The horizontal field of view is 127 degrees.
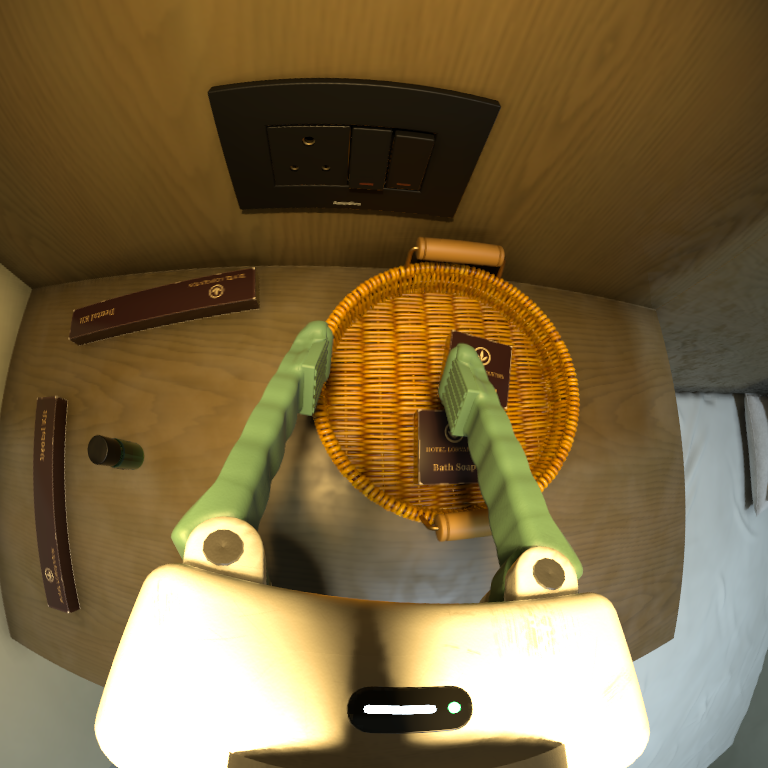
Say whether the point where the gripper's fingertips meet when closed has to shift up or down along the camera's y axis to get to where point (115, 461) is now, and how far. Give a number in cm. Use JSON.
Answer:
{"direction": "down", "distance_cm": 6.7}

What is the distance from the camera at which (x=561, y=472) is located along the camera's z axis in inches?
10.61

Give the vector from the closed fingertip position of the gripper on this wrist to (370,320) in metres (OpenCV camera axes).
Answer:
(-0.013, -0.041, 0.101)

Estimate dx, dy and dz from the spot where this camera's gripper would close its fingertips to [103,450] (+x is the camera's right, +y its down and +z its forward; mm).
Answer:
(-196, 57, 5)

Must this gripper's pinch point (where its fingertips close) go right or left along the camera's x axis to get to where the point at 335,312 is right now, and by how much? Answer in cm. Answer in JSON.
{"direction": "left", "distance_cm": 3.6}

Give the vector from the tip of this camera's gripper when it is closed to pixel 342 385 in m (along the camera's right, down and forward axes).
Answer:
(-0.034, 0.012, 0.091)

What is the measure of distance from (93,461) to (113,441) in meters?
0.022

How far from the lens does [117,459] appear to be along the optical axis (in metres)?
0.194

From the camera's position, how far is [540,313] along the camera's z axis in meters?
0.262

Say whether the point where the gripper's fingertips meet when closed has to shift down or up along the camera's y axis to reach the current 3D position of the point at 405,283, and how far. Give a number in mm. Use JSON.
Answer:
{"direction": "up", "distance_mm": 70}

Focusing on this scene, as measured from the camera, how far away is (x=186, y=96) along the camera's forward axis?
0.386 ft

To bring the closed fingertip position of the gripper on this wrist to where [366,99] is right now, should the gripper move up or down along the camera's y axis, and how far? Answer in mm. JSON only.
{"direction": "up", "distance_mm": 131}

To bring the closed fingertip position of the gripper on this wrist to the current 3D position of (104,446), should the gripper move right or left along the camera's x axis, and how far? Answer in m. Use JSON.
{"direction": "left", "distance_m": 0.195}

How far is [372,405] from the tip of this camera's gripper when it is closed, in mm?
87

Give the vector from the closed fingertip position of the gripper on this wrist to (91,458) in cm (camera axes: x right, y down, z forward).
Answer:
(-20.7, 6.3, 0.2)

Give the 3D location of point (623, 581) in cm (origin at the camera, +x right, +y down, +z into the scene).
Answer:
(23.8, 19.6, 24.7)

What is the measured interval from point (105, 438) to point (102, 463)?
0.018 metres

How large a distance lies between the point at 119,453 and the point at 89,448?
24mm

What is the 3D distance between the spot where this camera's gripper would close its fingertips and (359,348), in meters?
0.098

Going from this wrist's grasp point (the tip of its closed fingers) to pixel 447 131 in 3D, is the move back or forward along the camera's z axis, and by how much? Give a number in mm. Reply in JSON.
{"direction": "back", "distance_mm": 27}
